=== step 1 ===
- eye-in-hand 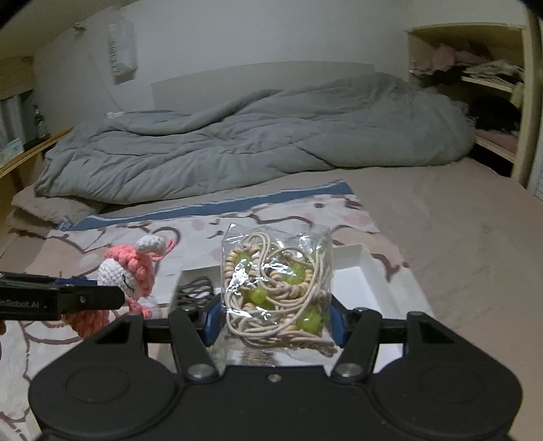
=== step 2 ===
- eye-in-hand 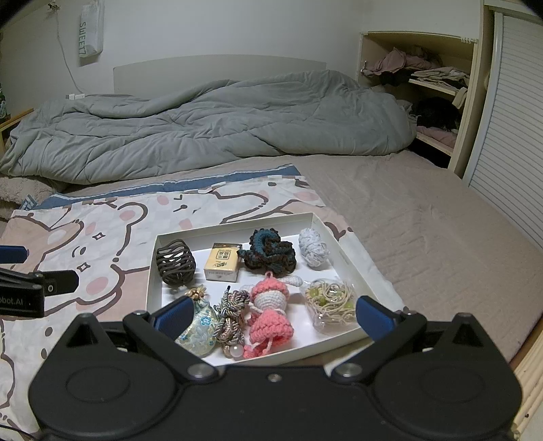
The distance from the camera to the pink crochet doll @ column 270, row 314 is 31.0 centimetres.
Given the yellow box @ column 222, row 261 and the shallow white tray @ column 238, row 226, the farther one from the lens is the shallow white tray.
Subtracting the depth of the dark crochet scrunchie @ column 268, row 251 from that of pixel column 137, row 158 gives 31.8 centimetres.
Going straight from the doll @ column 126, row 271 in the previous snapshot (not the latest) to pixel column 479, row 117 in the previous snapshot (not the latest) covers 136.5 centimetres.
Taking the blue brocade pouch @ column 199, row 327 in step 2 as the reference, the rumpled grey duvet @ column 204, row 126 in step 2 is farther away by 51.9 centimetres.
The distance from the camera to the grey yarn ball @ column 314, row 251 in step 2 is 42.6 centimetres.
